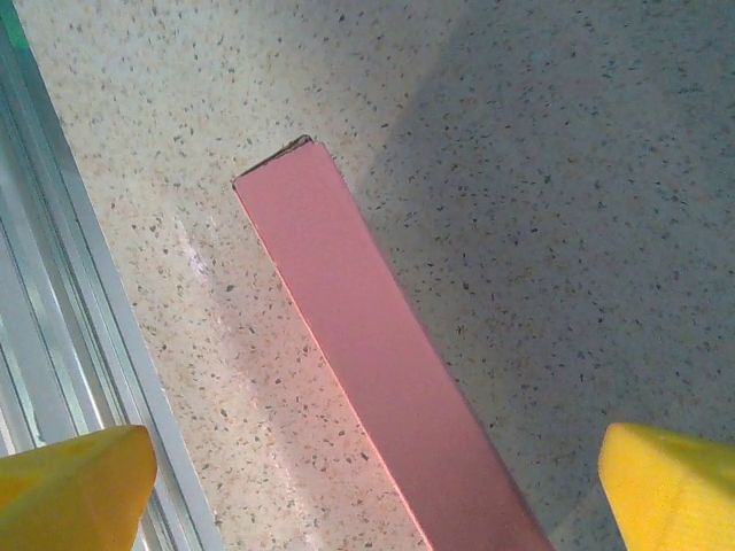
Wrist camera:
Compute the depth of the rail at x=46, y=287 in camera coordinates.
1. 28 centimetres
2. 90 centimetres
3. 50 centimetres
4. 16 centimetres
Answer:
1
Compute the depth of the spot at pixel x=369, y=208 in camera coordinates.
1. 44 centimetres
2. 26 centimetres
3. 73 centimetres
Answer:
2
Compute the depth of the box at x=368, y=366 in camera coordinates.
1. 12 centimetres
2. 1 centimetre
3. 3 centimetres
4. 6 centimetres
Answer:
1
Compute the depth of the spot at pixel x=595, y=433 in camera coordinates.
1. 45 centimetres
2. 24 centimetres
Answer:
2
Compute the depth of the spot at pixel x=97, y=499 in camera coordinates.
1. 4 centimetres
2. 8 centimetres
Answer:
2
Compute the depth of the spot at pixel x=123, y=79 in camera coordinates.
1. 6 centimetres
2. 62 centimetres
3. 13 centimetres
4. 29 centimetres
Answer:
4
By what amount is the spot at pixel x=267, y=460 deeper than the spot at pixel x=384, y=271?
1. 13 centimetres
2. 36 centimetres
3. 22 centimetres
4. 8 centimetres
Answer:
1
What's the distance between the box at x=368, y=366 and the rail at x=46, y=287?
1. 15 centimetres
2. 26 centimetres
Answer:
2
